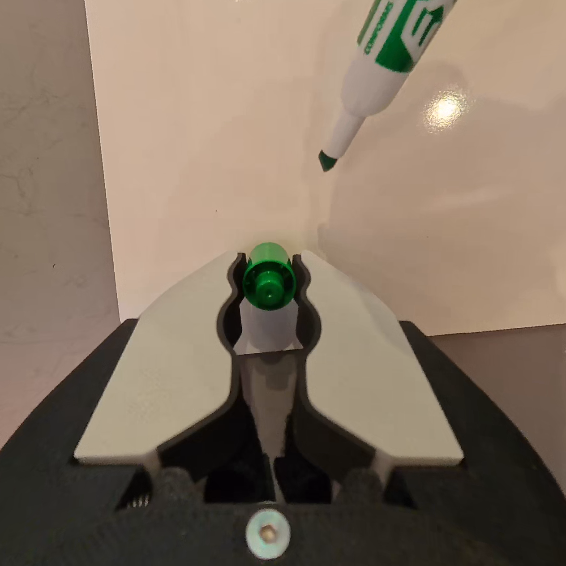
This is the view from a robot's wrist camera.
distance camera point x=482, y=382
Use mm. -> Point x=482, y=382 sits about 157 mm away.
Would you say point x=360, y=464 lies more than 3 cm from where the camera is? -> Yes.
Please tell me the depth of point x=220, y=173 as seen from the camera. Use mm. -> Point x=220, y=173 sits about 145 mm away.
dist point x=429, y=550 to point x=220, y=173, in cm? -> I get 13.3 cm.
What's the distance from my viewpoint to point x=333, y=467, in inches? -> Roughly 2.8 in from the viewpoint.
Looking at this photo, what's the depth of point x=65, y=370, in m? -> Looks like 0.143 m.
